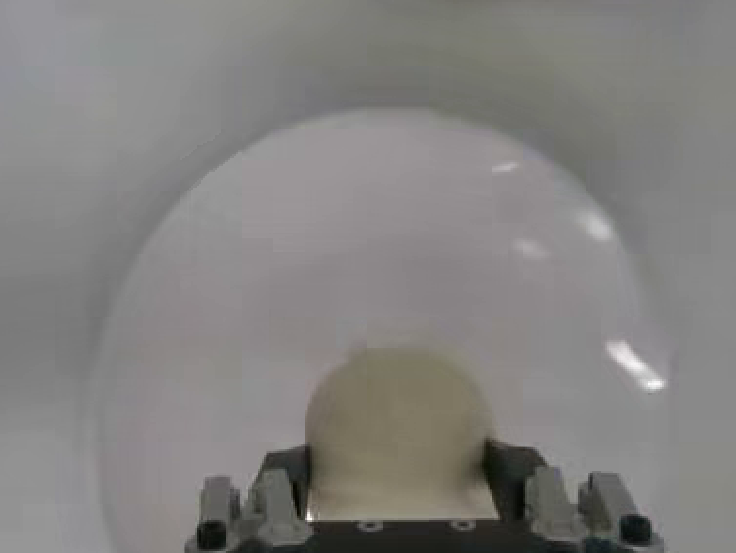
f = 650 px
- Which is the closer of the two, pixel (x=682, y=73) or pixel (x=385, y=149)?
- pixel (x=385, y=149)
- Range to pixel (x=694, y=462)?
- 0.386 m
- Find the distance between pixel (x=90, y=141) and the camera.
- 0.309 m
- What's the z-distance of pixel (x=617, y=362) from the camera?
- 0.364 m
- Pixel (x=284, y=219) is how far from the camera?
- 0.321 m
- Work out how far pixel (x=225, y=243) is from the camera's viewpoint.
- 0.312 m
- dist pixel (x=90, y=141) to pixel (x=694, y=462)?
- 0.382 m
- distance from pixel (x=682, y=73) to pixel (x=225, y=243)?
- 0.288 m
